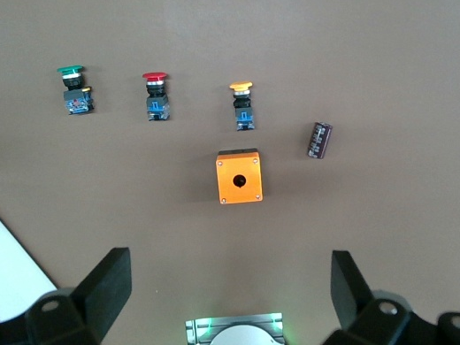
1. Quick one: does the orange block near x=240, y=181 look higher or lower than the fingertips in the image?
higher
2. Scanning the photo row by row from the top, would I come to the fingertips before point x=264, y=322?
yes
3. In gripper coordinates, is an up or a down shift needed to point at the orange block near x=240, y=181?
down
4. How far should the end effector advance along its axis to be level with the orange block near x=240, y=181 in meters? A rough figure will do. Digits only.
0.41
